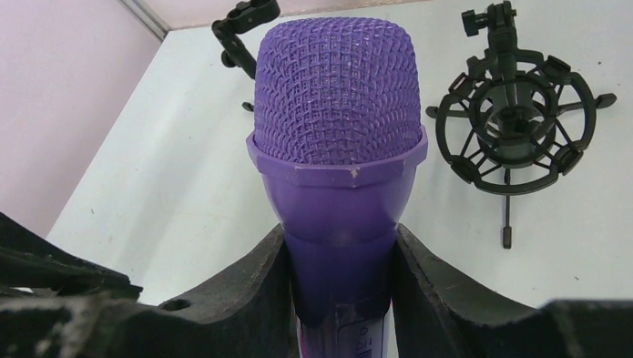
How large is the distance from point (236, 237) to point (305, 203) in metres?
0.456

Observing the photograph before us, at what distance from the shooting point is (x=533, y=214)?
14.90 inches

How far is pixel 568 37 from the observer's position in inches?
17.83

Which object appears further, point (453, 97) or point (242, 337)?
point (453, 97)

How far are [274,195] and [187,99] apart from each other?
692 mm

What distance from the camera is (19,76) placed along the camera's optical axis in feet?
2.379

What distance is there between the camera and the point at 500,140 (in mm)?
236

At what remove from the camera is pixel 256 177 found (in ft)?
1.876

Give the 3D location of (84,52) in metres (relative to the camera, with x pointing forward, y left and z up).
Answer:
(0.808, 0.459, 0.251)

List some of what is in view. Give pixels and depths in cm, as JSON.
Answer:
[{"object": "spare clip", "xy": [246, 20], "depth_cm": 42.6}, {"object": "purple microphone", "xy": [337, 148], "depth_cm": 9.0}, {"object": "black shock mount", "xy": [510, 129], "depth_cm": 25.0}]

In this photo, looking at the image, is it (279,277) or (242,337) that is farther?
(279,277)

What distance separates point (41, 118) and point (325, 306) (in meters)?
0.832

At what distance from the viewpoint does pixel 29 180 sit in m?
0.751

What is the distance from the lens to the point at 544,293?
34.2cm

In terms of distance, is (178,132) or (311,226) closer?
(311,226)

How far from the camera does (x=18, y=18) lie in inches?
28.19

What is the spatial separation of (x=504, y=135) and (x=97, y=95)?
2.745 ft

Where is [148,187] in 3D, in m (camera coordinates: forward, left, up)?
(0.667, 0.276, -0.014)
